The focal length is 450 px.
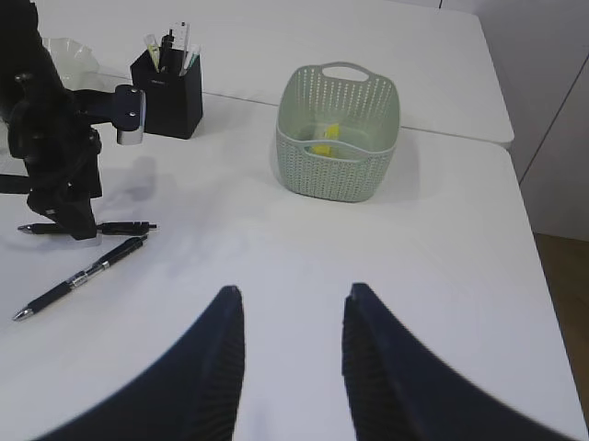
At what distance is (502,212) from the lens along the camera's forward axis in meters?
0.603

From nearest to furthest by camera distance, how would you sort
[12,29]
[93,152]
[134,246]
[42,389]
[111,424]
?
[111,424], [12,29], [42,389], [93,152], [134,246]

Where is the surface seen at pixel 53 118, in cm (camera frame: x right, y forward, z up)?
(-21.0, 39.6, 7.3)

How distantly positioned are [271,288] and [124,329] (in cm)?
14.7

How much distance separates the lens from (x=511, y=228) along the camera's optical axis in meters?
0.582

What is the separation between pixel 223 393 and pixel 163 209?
0.491 metres

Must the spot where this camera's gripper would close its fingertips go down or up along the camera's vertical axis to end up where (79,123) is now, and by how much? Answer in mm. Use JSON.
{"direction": "up", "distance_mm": 99}

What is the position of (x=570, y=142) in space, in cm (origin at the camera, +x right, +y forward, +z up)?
(79.3, 131.8, 17.3)

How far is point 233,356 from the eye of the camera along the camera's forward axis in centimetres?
9.9

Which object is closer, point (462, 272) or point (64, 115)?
point (64, 115)

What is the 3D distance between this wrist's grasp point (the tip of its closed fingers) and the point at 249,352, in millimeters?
328

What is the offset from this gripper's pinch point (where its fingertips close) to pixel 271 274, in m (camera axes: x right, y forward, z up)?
(-0.026, 0.374, -0.053)

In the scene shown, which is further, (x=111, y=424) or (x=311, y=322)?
(x=311, y=322)

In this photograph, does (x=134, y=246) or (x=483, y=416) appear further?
(x=134, y=246)

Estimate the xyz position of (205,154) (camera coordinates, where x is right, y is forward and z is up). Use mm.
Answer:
(-128, 643, 68)

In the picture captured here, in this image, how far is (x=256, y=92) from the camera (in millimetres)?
783

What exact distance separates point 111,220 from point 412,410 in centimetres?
52.6

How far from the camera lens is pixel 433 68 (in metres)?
0.899

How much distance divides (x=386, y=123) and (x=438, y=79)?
28.8 cm

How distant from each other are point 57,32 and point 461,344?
90.4 centimetres

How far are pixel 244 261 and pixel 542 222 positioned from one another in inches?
53.27

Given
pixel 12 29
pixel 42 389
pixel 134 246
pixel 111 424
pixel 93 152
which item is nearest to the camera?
pixel 111 424

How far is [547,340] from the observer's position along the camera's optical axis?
0.464 metres

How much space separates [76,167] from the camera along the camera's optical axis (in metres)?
0.419

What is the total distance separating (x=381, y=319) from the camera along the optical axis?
0.095 meters

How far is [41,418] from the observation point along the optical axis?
1.211ft

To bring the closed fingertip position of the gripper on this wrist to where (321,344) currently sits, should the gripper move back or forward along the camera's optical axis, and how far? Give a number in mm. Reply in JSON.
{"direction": "forward", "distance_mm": 316}
